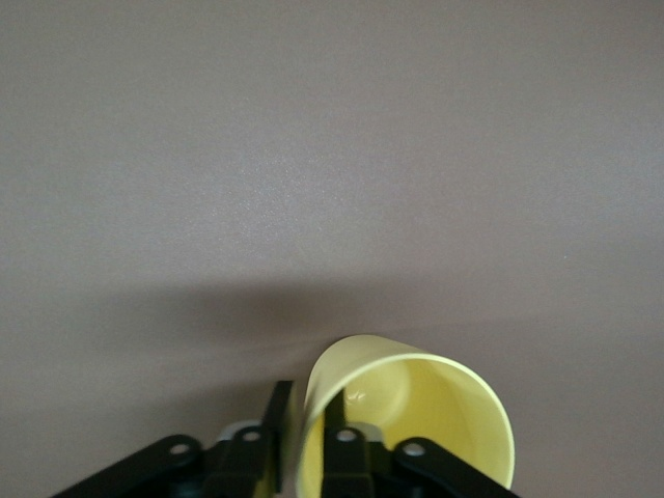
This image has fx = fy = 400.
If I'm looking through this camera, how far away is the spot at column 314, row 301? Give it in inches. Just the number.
8.4

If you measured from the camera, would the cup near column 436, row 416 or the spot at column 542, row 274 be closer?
cup near column 436, row 416

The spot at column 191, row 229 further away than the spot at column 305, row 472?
Yes.

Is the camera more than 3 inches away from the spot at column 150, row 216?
Yes.

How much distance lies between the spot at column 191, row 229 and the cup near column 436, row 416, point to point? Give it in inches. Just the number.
6.0

